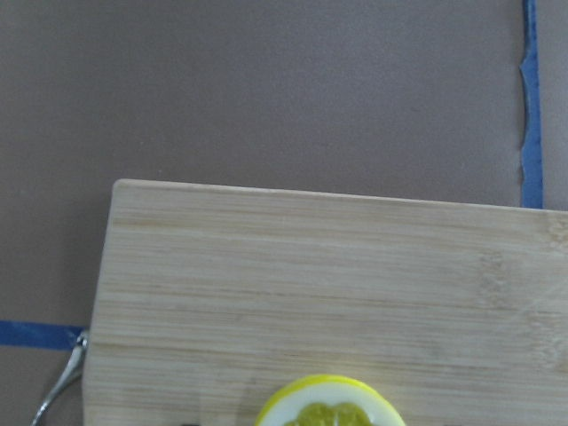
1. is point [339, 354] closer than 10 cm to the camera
no
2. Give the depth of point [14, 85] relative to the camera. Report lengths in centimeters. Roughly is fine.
I'd estimate 19 cm.
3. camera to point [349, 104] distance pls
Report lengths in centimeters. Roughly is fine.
Maybe 20 cm.
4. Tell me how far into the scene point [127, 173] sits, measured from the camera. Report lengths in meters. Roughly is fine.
Looks like 0.19 m.
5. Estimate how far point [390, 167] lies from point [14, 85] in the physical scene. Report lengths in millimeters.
I'd say 182 mm.
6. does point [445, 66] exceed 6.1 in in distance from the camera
yes
